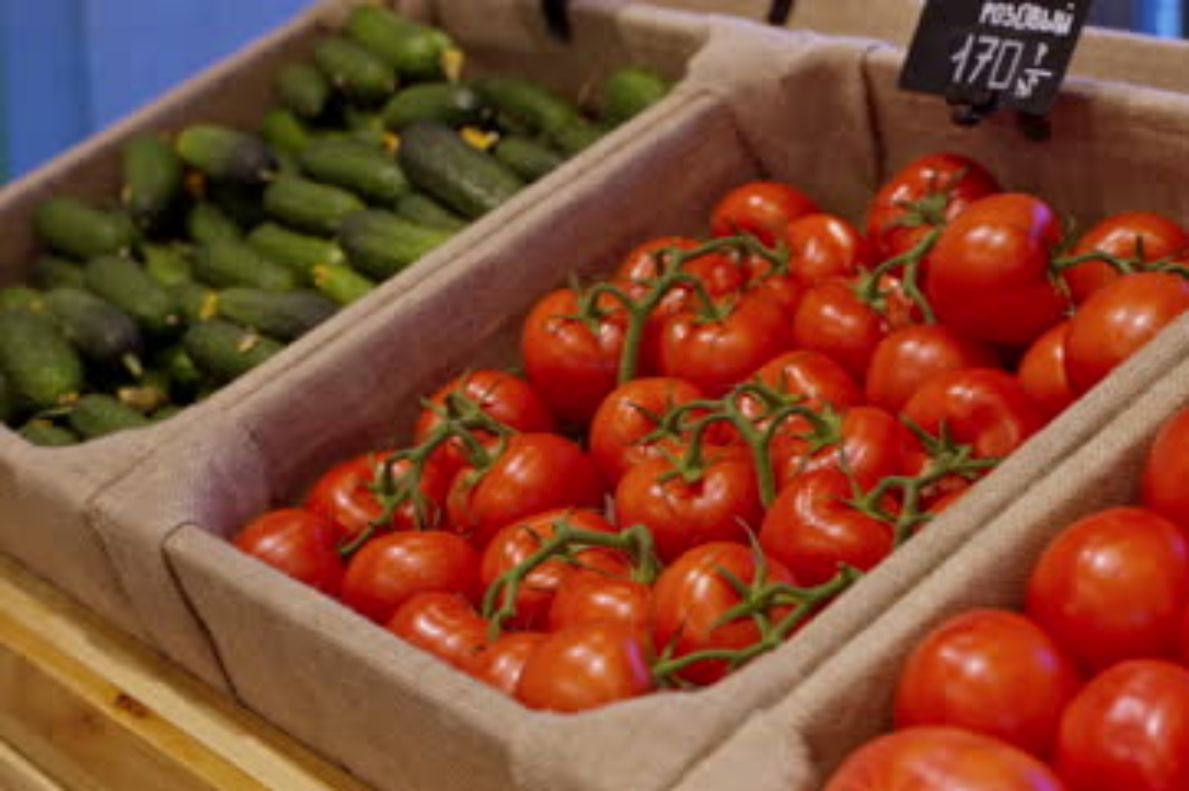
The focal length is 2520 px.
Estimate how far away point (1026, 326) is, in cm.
127.7
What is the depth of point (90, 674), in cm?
134.2
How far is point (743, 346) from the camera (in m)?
1.34
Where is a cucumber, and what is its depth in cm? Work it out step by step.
Pixel: (454, 172)
Edge pixels: (402, 139), (507, 198)
Size in pixels = √((507 - 402)² + (198 - 139)²) = 120 px
Actual size ≈ 7.8 cm
Distance from the camera = focal length · actual size / size in pixels = 2520 · 7.8 / 120 = 163.8 cm
